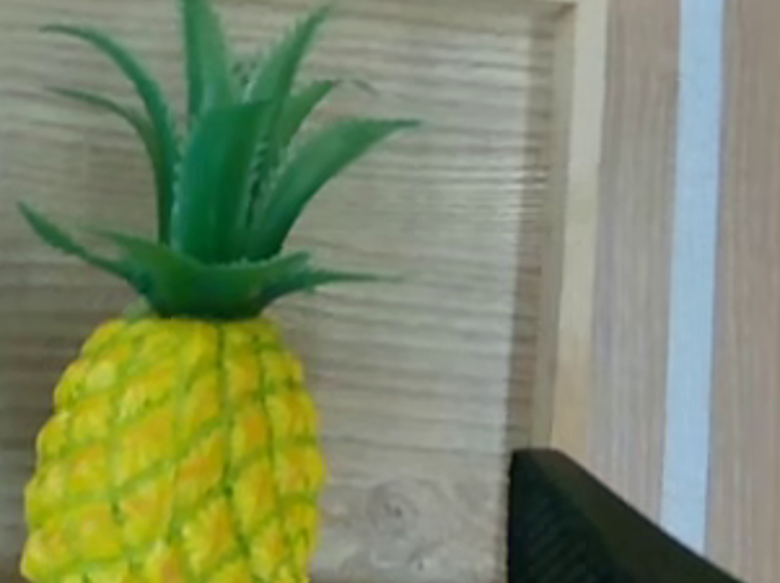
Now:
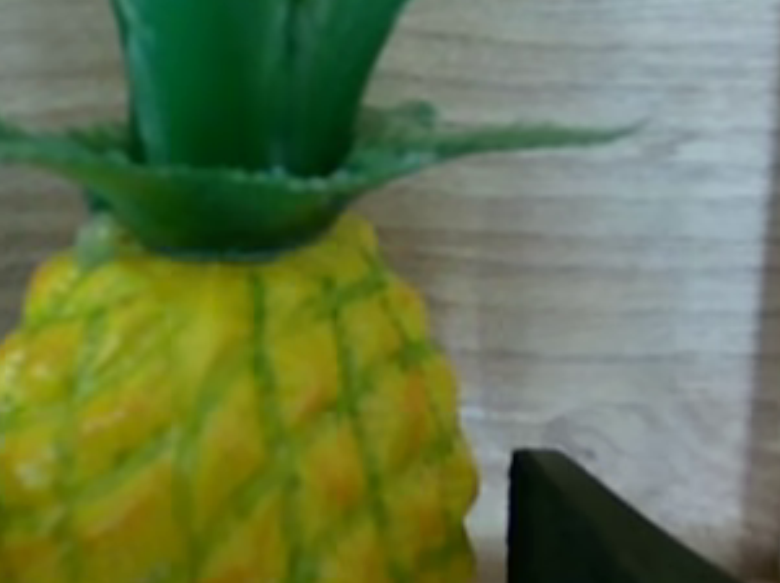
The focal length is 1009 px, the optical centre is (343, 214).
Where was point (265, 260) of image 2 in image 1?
[223, 322]
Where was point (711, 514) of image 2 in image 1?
[475, 562]
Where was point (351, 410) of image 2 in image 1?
[262, 399]
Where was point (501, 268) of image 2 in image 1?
[349, 385]
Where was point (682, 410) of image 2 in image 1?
[457, 488]
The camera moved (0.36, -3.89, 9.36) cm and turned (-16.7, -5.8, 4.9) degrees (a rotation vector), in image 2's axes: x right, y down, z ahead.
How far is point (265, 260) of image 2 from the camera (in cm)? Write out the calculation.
Match in image 1: (223, 322)
Lens distortion: small
Corrected for the turn = (223, 322) rotated by (16.7, 5.8, -4.9) degrees = (323, 31)
Parallax in y = 31 - 260 = -229 px
Pixels from centre = 31 - 214 = -183 px
Depth = (focal length * move down - pixels from centre * move ahead) / parallax = (1009 * (-3.89) - (-183) * 9.36) / (-229) = (-3925.01 - (-1712.88)) / (-229) = -2212.13 / (-229) = 9.7 cm
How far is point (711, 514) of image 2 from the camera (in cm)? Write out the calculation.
Match in image 1: (475, 562)
Lens distortion: small
Corrected for the turn = (475, 562) rotated by (16.7, 5.8, -4.9) degrees = (587, 242)
Parallax in y = 242 - 514 = -272 px
Pixels from centre = 242 - 214 = 28 px
Depth = (focal length * move down - pixels from centre * move ahead) / parallax = (1009 * (-3.89) - 28 * 9.36) / (-272) = (-3925.01 - 262.08) / (-272) = -4187.09 / (-272) = 15.4 cm
